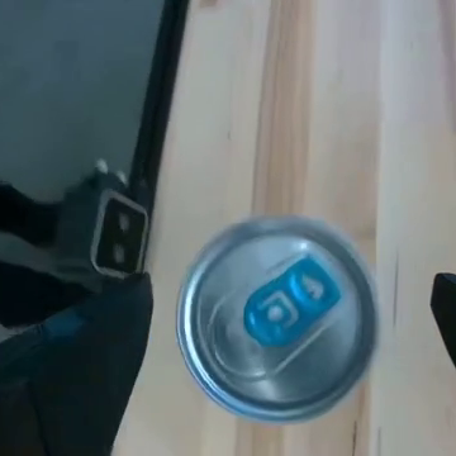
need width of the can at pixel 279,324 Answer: approx. 0.053 m
